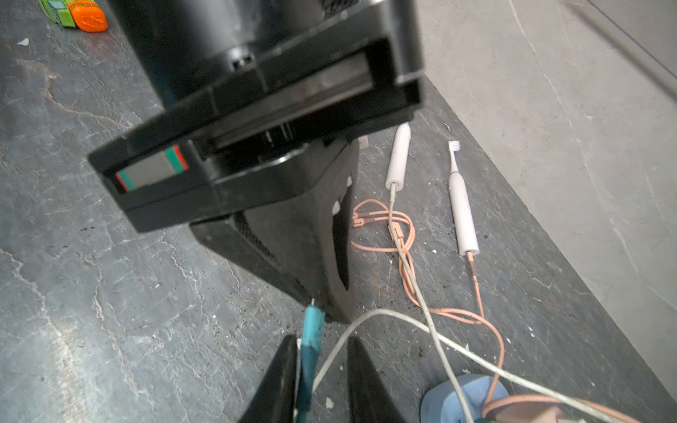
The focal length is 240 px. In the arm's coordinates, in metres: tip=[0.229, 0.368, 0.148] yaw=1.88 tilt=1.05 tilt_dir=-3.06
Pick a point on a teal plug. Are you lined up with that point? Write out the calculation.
Teal plug: at (311, 329)
Going straight down, the gripper lands at: (268, 356)
Error right in the picture ≈ -0.010 m, after correcting for the viewing angle (in raw pixels, the point is right of the landing spot)
Error up in the picture ≈ 0.005 m
Picture right, in the arm's axes = (cos(yaw), sin(yaw)) = (cos(1.88), sin(1.88)) = (-0.304, 0.953)
Picture up, in the arm's axes = (-sin(yaw), cos(yaw)) = (-0.953, -0.304)
Move = error right × picture right + error up × picture up = -0.010 × (-0.304, 0.953) + 0.005 × (-0.953, -0.304) = (-0.002, -0.011) m
Target = tip + move = (0.229, 0.368) + (-0.002, -0.011) = (0.227, 0.357) m
Distance to move = √((-0.002)² + (-0.011)²) = 0.011 m
Lined up (within 0.02 m)? 0.011 < 0.02, so yes
